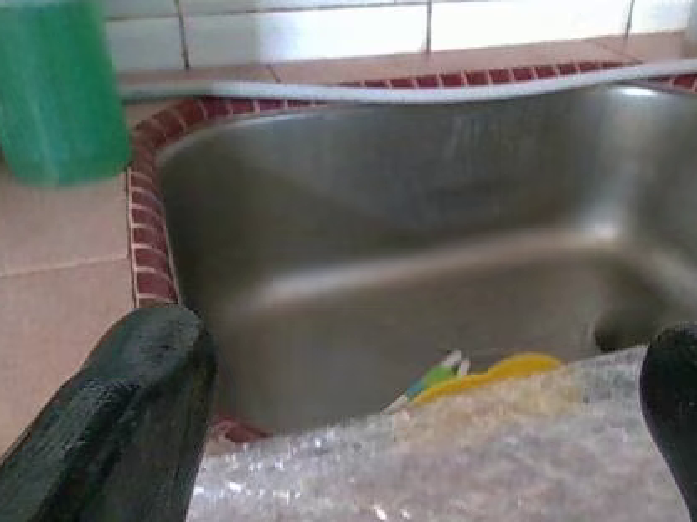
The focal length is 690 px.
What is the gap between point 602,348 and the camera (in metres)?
0.471

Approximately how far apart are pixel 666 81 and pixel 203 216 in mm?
361

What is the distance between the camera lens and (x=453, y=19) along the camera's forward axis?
555 millimetres

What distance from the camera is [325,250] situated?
1.688 feet

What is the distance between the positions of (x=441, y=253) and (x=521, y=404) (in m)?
0.380

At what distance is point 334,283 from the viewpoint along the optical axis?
519 mm

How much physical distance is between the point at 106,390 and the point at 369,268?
1.495ft

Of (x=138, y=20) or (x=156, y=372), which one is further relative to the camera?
(x=138, y=20)

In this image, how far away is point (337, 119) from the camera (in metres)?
0.471

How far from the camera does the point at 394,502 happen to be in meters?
0.147

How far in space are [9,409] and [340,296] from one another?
327 millimetres

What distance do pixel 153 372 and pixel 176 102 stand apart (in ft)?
1.289

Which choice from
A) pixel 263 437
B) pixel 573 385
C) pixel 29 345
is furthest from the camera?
pixel 29 345

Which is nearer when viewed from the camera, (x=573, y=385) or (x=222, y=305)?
(x=573, y=385)

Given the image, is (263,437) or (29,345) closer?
(263,437)

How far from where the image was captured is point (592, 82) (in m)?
0.501

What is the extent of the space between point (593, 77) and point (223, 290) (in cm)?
31.3

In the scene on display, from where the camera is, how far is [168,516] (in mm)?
81

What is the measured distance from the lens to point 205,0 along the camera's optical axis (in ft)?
1.626

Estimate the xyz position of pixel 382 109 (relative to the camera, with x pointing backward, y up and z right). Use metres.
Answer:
(-0.476, 0.105, 0.025)

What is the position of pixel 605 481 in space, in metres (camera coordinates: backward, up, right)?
(-0.148, -0.051, 0.059)

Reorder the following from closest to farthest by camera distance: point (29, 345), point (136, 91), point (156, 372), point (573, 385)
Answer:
point (156, 372), point (573, 385), point (29, 345), point (136, 91)

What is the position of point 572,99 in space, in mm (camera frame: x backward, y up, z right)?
(-511, 123, 171)
